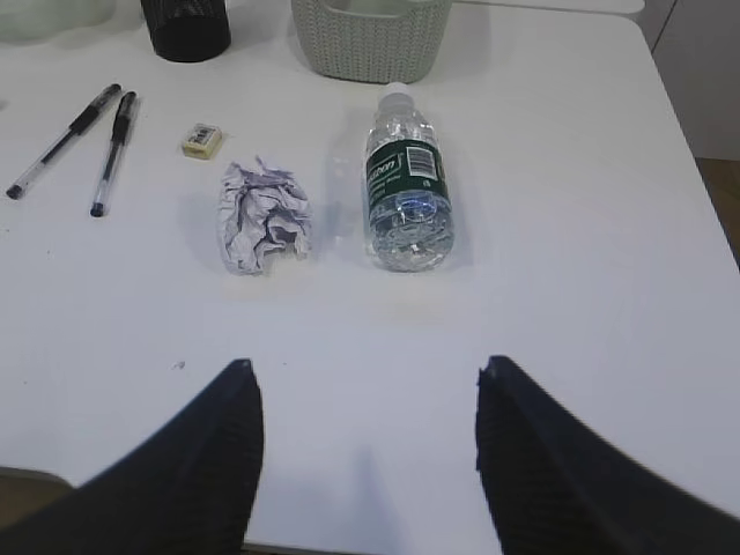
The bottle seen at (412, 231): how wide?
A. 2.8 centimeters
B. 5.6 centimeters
B
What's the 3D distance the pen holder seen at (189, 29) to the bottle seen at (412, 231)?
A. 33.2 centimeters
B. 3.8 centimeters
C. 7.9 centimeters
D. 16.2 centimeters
A
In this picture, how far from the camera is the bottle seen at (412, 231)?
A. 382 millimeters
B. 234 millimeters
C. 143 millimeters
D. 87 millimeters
A
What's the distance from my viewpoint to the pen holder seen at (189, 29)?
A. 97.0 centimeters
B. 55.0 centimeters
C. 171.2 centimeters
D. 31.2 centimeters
B
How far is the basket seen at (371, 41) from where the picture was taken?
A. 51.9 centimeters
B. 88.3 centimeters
A
